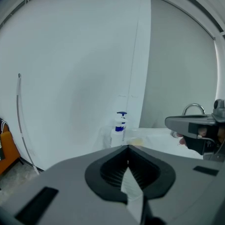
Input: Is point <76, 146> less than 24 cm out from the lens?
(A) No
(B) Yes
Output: (A)
